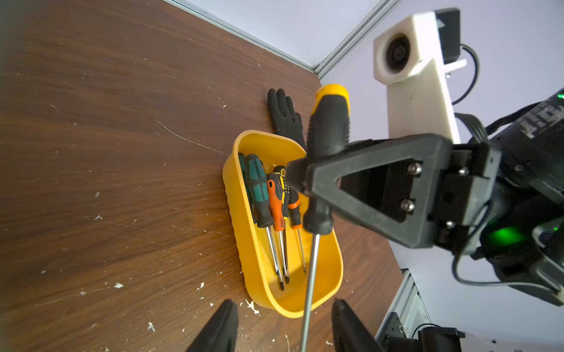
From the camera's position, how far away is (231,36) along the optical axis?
45.7 centimetres

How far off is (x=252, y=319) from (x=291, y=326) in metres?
0.071

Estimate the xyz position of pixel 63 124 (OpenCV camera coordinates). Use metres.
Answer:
(-0.231, -0.065, 0.209)

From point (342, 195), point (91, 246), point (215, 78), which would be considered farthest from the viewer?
point (215, 78)

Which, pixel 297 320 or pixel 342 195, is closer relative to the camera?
pixel 342 195

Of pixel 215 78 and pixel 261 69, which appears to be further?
pixel 261 69

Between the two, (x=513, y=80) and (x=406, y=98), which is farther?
(x=513, y=80)

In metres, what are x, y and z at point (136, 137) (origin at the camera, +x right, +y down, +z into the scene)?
(-0.185, -0.062, 0.250)

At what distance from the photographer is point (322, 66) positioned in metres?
0.712

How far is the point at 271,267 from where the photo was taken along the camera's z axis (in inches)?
12.20

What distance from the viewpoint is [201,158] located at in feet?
0.982

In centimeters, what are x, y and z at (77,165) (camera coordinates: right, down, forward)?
(-21.2, -2.4, 20.5)

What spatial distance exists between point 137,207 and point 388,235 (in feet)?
0.830

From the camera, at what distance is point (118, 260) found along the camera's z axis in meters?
0.200

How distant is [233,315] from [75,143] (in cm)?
25.3

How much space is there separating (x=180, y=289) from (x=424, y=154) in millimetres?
259

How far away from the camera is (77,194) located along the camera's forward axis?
19.7 cm

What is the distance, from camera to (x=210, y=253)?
0.853 ft

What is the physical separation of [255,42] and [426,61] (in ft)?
1.694

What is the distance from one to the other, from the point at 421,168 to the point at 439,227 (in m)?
0.038

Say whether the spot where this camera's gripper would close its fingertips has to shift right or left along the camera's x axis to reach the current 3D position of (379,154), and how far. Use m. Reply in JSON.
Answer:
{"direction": "right", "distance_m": 0.053}

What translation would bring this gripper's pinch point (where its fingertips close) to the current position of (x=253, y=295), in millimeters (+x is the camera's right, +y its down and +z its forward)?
(-38, 77, 160)

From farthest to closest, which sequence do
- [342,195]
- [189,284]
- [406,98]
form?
[189,284] → [406,98] → [342,195]

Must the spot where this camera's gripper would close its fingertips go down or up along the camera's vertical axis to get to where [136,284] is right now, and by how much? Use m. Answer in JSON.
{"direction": "down", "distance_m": 0.040}

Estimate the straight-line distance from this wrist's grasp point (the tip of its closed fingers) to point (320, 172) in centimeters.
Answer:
6.3

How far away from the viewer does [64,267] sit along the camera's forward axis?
175 millimetres

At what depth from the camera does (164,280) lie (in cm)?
21.8
